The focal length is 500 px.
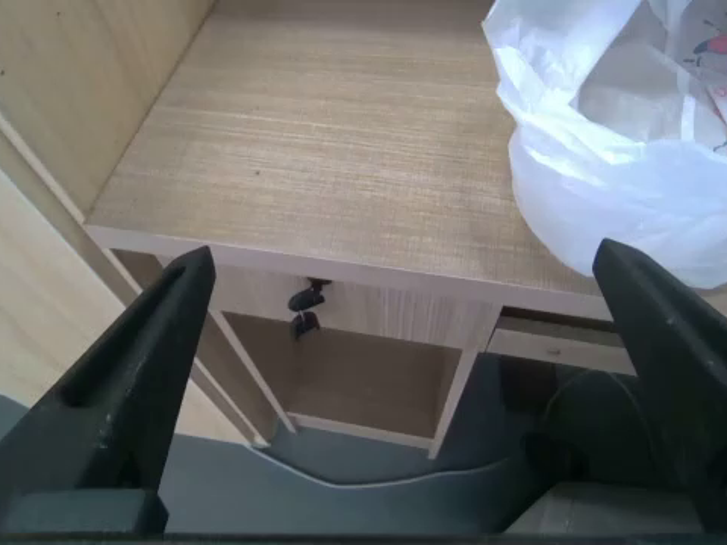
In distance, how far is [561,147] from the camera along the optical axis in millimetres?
240

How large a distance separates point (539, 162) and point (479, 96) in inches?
6.13

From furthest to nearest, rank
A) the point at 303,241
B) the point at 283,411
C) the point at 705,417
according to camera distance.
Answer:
the point at 283,411 > the point at 303,241 > the point at 705,417

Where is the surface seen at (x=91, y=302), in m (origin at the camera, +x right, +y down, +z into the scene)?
(-0.223, 0.024, 0.394)

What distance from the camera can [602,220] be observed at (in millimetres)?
249

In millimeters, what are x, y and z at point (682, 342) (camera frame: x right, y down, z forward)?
(58, 13, 90)

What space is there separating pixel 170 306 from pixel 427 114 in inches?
12.18

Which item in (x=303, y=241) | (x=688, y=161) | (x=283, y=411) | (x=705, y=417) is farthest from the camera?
(x=283, y=411)

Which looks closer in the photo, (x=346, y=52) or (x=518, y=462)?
(x=346, y=52)

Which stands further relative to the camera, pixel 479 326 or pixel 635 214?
pixel 479 326

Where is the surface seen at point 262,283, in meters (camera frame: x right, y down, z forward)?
(-0.077, 0.009, 0.370)

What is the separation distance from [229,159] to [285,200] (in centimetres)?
5.8

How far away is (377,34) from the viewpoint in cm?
42.5

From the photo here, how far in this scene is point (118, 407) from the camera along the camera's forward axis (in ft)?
0.252

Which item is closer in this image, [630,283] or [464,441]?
[630,283]

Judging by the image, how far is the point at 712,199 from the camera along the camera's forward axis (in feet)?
0.747

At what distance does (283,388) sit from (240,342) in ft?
0.697

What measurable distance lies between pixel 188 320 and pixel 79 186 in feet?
0.865

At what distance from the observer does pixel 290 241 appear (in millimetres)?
309

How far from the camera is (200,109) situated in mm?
376

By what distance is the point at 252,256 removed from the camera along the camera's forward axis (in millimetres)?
312

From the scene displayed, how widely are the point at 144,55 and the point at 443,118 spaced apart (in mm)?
227

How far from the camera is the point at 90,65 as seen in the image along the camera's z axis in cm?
31.2
